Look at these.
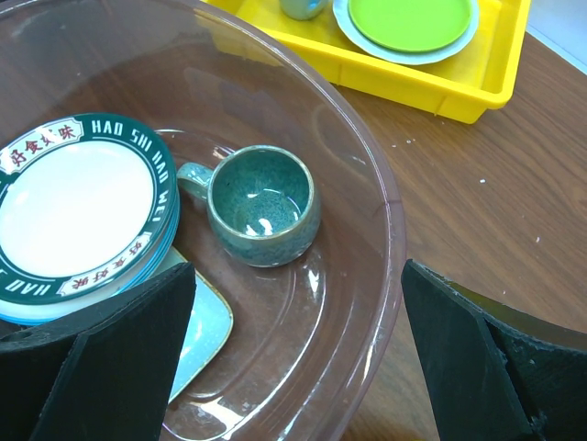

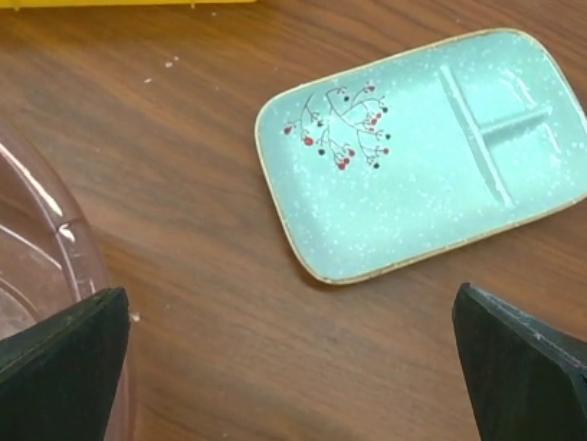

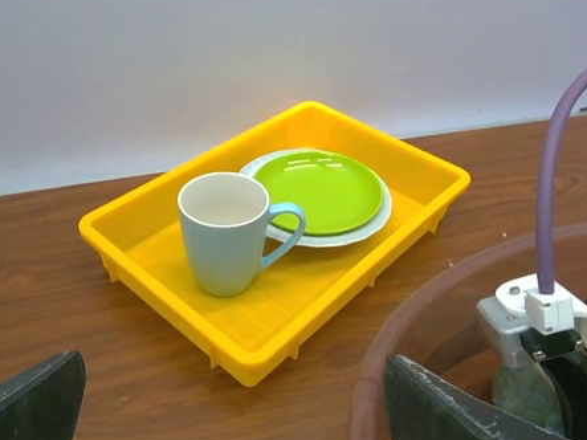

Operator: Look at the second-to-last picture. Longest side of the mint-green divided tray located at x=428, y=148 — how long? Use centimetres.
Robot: Around 22.0 cm
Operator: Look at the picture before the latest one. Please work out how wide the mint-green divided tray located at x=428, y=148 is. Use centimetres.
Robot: Around 13.5 cm
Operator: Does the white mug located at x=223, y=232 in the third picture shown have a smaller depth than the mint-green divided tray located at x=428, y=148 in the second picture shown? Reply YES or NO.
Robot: NO
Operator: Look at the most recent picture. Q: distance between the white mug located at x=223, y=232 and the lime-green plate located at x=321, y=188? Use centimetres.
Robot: Around 19.5 cm
